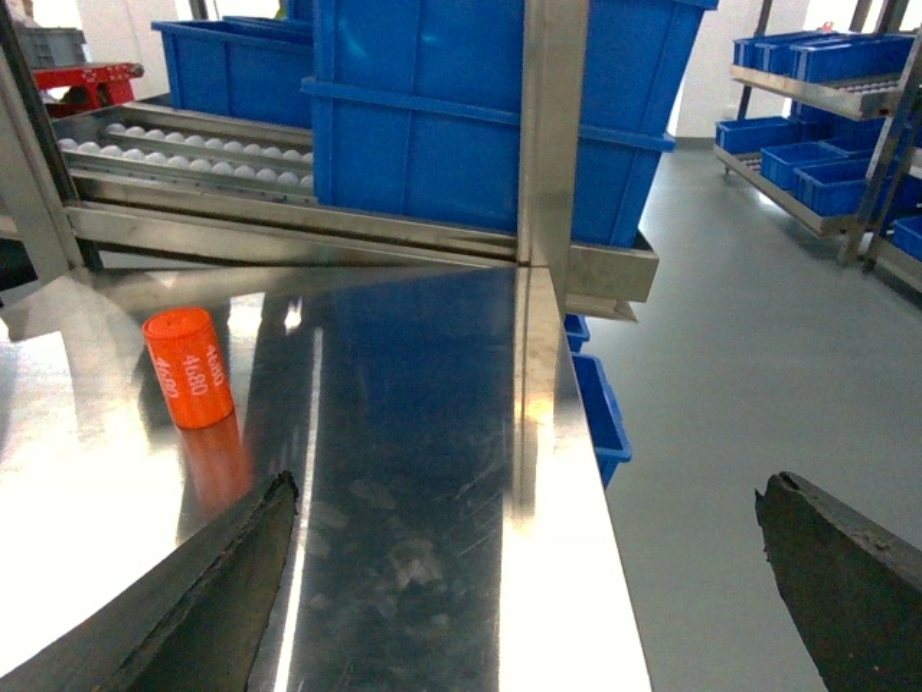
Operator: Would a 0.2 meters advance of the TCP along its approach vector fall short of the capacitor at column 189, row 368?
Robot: Yes.
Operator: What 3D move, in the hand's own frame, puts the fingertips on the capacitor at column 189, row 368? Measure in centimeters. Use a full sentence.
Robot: The fingertips will meet the capacitor at column 189, row 368 after a gripper-frame move of 22.0 centimeters left, 14.7 centimeters down and 28.1 centimeters forward.
